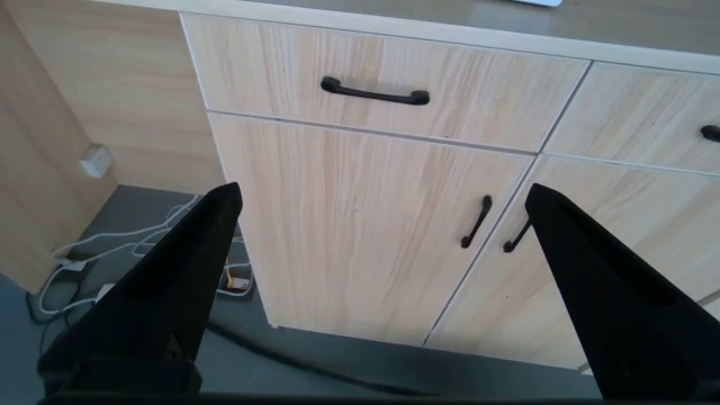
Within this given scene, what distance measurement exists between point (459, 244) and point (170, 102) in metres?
0.901

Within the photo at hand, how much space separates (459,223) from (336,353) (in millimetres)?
634

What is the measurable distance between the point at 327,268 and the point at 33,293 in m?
0.966

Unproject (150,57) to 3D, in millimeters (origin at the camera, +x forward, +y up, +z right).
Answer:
(960, 384, -539)

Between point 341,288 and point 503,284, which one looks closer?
point 503,284

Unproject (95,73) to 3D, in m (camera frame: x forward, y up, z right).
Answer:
(1.017, 0.364, -0.722)

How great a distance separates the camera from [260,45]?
1.325 feet

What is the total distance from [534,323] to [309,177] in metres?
0.625

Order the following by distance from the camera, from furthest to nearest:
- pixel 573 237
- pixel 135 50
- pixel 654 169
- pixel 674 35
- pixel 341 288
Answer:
pixel 135 50 → pixel 341 288 → pixel 654 169 → pixel 674 35 → pixel 573 237

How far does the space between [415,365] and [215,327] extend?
1.898ft

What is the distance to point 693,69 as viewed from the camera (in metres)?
0.367

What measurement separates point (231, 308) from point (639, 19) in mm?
1107

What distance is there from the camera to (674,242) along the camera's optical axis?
573mm

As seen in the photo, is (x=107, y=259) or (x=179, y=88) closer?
(x=179, y=88)

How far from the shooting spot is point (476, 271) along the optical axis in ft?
2.281

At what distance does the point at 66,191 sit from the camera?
3.764ft

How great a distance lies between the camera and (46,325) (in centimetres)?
105.1

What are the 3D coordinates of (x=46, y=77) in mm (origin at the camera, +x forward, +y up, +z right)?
(1034, 360, -866)

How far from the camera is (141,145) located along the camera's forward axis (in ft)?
3.945

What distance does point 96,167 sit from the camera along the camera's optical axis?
3.953ft

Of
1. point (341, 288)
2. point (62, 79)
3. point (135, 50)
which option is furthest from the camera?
point (62, 79)

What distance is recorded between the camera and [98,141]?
1206mm

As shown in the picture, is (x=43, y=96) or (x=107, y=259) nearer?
(x=43, y=96)
